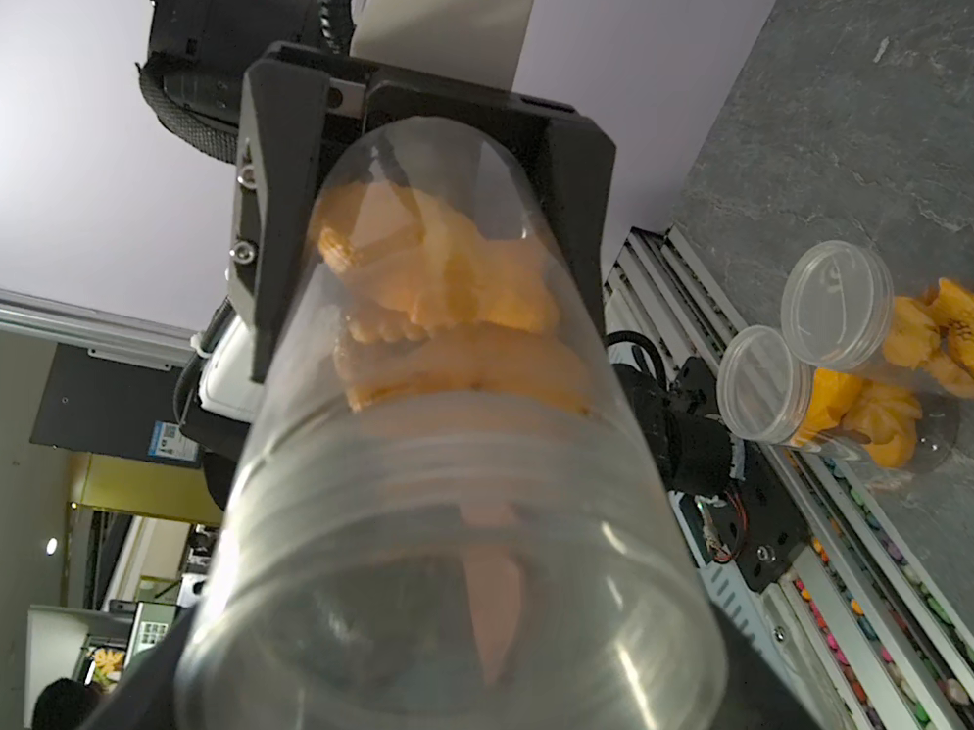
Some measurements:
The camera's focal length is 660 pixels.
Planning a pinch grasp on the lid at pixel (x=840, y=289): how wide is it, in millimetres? 56 mm
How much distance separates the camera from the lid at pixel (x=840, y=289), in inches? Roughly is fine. 14 in
